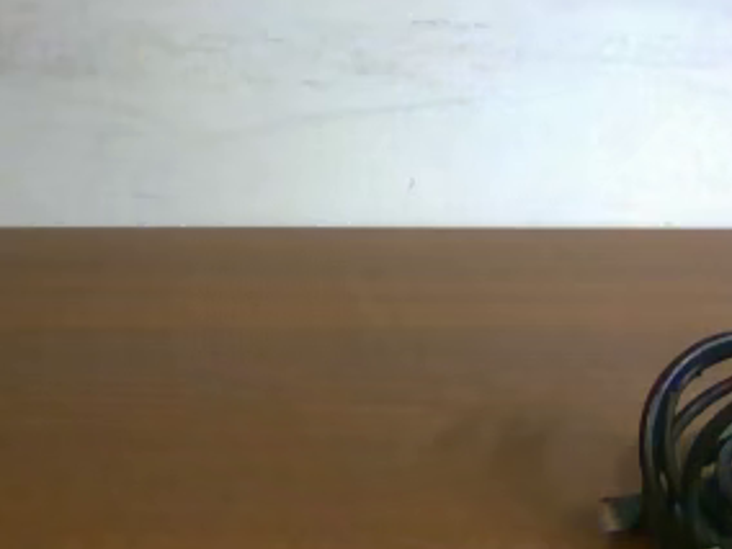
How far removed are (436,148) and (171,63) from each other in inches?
7.81

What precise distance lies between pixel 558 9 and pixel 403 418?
1.039 feet

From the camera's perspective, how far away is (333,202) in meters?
0.637

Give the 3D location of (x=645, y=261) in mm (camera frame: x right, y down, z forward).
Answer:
(185, -7, 622)

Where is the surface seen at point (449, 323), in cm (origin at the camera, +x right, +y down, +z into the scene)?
(4.7, 3.0, 52.1)

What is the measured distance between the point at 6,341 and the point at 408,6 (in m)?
0.341

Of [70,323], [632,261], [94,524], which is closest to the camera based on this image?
[94,524]

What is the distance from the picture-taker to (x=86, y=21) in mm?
552

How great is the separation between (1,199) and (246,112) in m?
0.195

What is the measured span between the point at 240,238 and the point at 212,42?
138 mm

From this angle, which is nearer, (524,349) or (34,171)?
(524,349)

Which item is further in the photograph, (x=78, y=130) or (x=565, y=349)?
(x=78, y=130)

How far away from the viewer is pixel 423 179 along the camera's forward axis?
63.9 centimetres

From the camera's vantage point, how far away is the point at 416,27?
1.938ft

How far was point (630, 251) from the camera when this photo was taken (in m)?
0.639

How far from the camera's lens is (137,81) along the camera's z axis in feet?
1.884

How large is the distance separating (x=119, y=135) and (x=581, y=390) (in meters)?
0.351

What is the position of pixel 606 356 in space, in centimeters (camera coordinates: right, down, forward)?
(13.0, 4.7, 50.2)

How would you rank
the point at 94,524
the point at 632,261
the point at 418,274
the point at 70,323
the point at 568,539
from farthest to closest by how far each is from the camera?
the point at 632,261, the point at 418,274, the point at 70,323, the point at 568,539, the point at 94,524

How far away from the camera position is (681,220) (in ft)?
2.246

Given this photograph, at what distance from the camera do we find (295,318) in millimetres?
511

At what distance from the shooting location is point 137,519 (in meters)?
0.341

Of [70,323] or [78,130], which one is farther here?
[78,130]
